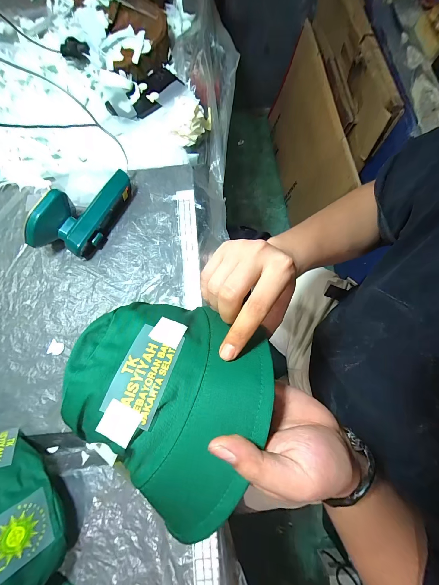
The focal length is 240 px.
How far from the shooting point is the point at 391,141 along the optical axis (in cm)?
81.5

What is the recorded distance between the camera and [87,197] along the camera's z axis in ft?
1.497

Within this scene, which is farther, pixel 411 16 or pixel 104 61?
pixel 411 16

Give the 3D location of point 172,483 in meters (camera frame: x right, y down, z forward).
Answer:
(-0.033, 0.132, 0.167)

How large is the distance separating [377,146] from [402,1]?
0.453 meters

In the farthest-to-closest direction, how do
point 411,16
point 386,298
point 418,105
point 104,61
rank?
point 411,16, point 418,105, point 104,61, point 386,298

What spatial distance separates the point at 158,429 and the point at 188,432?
0.021 meters

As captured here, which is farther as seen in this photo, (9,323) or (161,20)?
(161,20)

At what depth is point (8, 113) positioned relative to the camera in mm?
464

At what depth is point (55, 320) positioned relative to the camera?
1.271 feet

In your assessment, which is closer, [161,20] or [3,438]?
[3,438]

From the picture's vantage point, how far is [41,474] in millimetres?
298

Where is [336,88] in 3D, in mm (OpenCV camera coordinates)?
(502, -875, 1032)

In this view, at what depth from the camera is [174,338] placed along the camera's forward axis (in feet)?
0.648

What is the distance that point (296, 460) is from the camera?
0.152 m

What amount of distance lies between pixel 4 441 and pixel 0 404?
0.065 metres

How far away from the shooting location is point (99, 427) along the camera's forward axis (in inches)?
6.47

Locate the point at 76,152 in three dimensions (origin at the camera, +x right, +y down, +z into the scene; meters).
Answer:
(-0.284, -0.278, 0.479)

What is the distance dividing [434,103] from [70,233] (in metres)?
1.033

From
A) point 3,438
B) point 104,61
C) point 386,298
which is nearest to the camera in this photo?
point 386,298

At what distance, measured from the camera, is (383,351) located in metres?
0.273

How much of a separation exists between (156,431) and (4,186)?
556 mm

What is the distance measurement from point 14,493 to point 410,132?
1203 millimetres
